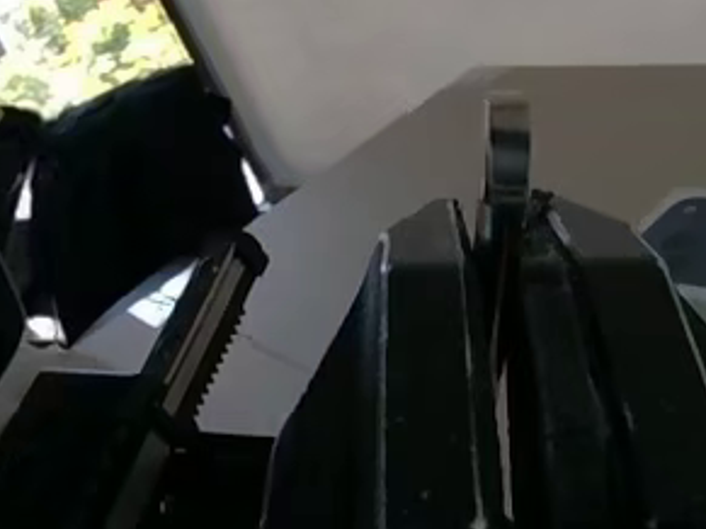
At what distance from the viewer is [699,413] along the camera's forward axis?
0.212 feet

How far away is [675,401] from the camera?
0.065 meters

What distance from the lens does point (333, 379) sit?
0.073m

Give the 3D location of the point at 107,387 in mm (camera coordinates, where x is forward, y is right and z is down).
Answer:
(184, -45, 22)

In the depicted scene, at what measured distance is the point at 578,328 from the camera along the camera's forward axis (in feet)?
0.239

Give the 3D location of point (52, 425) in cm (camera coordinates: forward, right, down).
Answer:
(18.1, -5.4, 2.9)

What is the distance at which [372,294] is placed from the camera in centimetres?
7.9

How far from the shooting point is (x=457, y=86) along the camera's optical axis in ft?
2.864

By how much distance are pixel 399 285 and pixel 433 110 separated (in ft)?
2.605

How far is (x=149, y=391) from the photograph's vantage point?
181mm

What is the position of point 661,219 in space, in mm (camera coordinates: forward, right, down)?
(502, 162, -24)

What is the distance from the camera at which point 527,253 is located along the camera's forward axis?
81 millimetres

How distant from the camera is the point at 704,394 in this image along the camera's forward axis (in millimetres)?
66
